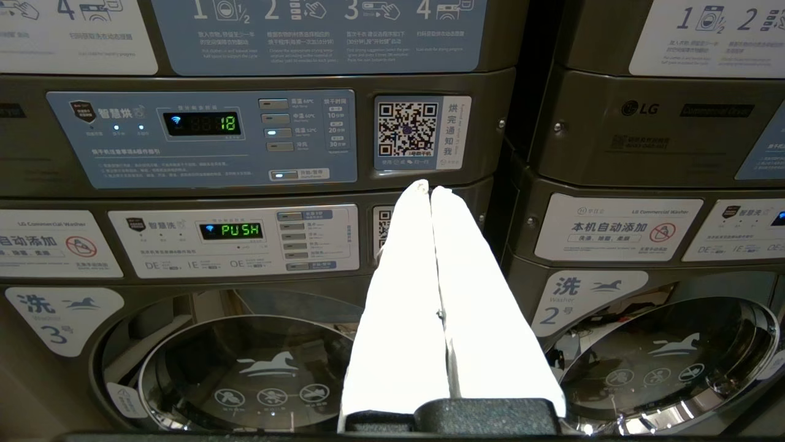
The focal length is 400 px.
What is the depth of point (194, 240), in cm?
46.9
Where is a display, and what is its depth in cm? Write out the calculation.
Location: (186, 123)
Endpoints: (166, 124), (239, 123)
Apparent size = √((239 − 166)² + (124 − 123)²) = 73 px
Actual size ≈ 6.8 cm
Depth = focal length × actual size / apparent size = 400 × 6.8 / 73 = 37.3 cm
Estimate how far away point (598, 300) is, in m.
0.600
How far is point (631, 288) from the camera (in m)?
0.585
